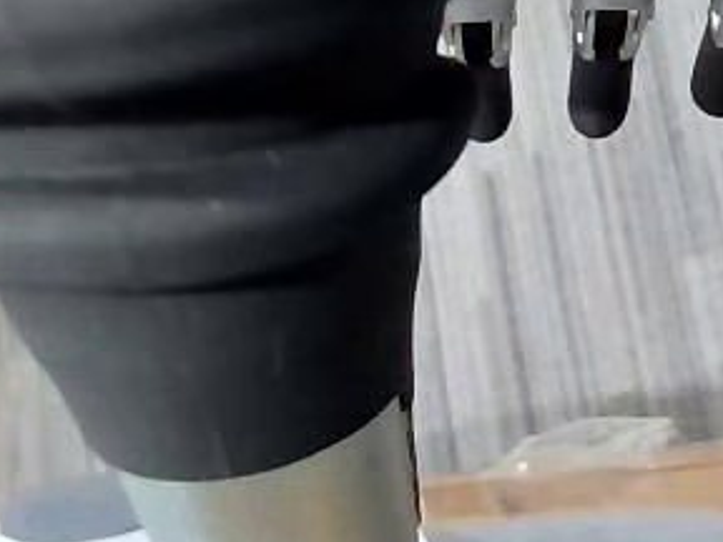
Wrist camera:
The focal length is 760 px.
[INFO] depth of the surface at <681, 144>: 26.5 in
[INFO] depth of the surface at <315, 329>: 2.4 in
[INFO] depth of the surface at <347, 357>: 2.5 in
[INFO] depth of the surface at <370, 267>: 2.4 in
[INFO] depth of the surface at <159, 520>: 2.7 in
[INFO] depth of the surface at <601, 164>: 29.1 in
